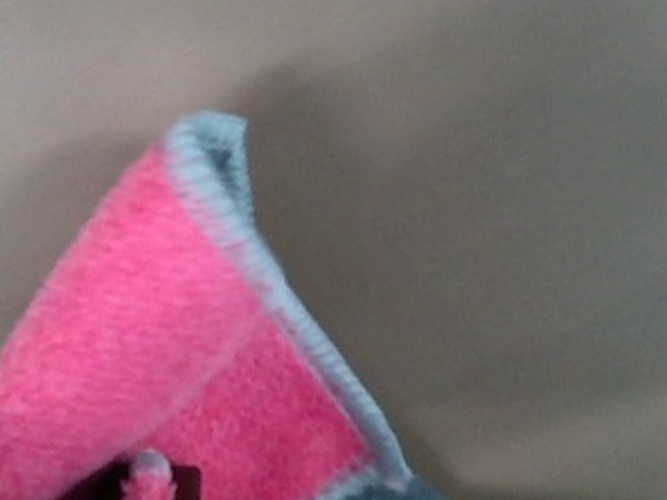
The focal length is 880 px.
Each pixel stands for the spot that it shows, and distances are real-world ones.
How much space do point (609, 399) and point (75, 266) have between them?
0.13 metres

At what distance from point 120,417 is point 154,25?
0.07m

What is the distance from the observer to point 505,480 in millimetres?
209

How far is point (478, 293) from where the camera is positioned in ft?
0.61

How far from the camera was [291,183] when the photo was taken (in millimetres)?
167

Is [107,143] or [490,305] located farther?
[490,305]

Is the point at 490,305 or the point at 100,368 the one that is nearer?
the point at 100,368

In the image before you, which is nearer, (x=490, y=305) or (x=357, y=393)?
(x=357, y=393)

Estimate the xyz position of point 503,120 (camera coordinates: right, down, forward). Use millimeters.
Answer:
(32, -25, 171)

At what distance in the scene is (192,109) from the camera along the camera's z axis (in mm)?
157

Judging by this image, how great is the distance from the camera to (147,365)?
13.5 cm

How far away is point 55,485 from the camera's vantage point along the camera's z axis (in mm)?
136

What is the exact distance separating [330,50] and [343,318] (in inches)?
2.19

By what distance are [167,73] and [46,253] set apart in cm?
4.2

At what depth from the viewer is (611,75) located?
172 mm

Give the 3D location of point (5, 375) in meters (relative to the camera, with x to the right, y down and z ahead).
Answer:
(-0.052, 0.020, 0.135)

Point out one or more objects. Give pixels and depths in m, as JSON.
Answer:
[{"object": "crimson-pink cloth", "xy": [167, 336], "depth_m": 0.134}]

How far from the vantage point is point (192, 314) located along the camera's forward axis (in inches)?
5.27
